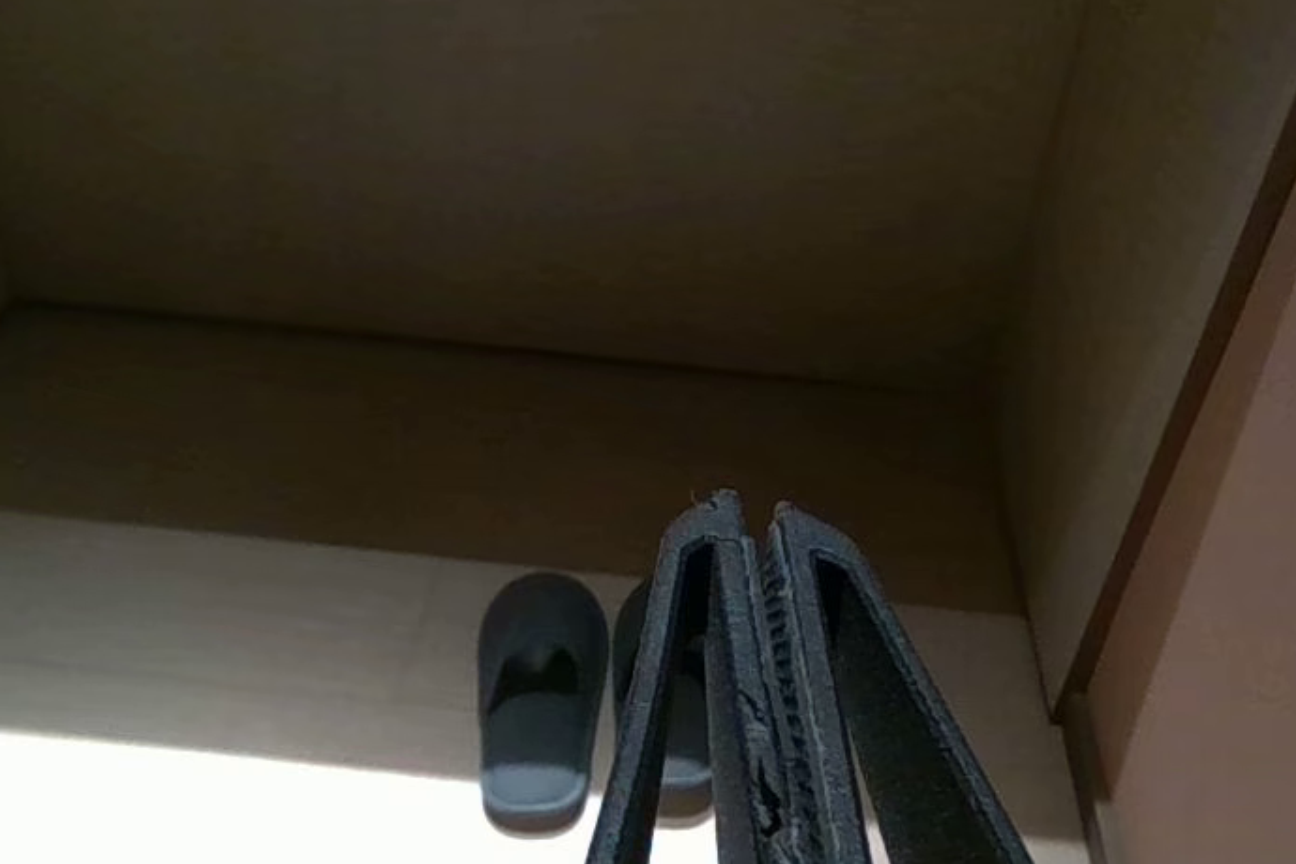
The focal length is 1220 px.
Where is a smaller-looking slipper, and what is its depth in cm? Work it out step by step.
Location: (538, 639)
Opposite edges: (479, 701), (600, 701)
Size in pixels = 600 - 479 = 121 px
Actual size ≈ 9.7 cm
Distance = focal length × actual size / size in pixels = 1220 × 9.7 / 121 = 97.8 cm
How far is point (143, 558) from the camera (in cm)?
111.5
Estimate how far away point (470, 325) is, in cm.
140.1
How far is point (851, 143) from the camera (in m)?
1.250
